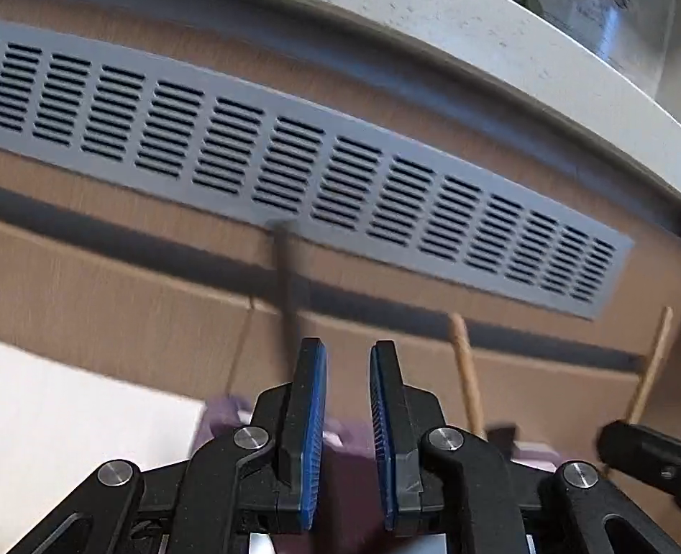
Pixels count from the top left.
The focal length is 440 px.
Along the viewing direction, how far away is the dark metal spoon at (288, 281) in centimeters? 27.5 cm
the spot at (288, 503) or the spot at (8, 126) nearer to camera the spot at (288, 503)
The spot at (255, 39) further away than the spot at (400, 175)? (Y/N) N
